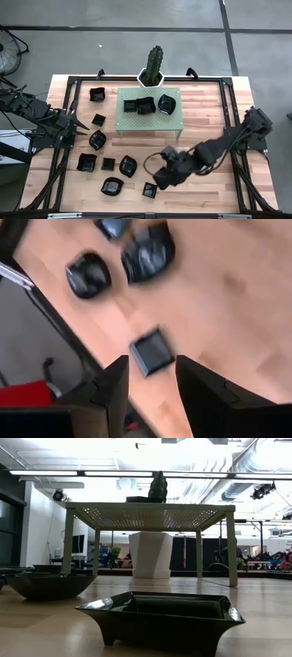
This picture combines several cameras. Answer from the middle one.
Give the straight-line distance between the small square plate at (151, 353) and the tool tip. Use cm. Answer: 21.4
